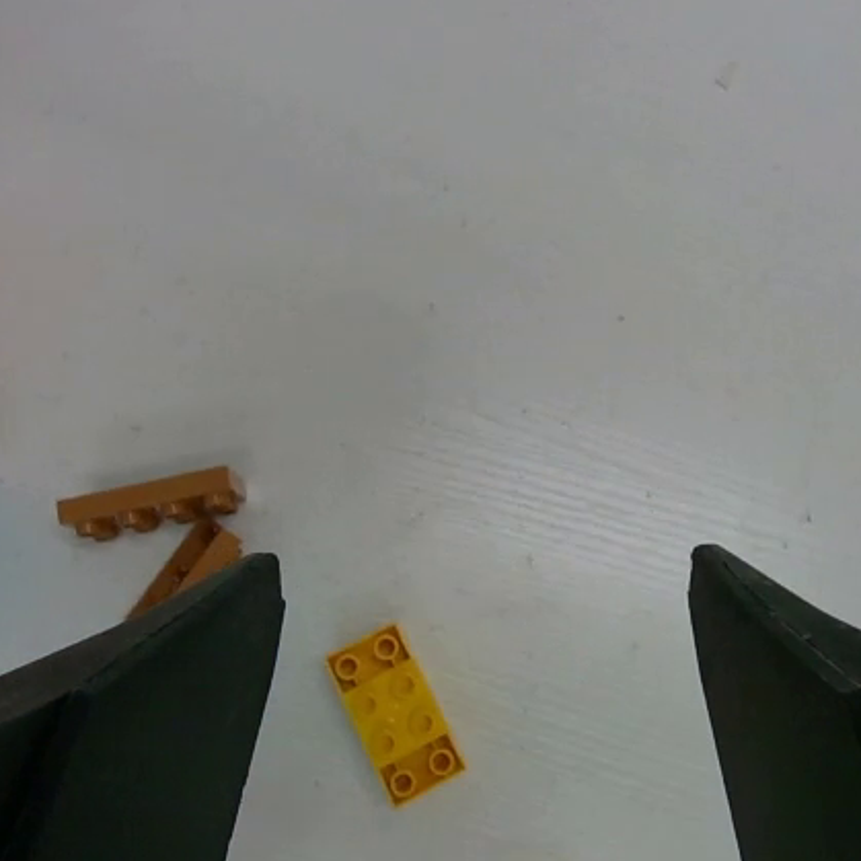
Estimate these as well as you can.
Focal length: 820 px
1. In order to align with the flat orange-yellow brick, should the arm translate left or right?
left
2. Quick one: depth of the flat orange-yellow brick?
0.31 m
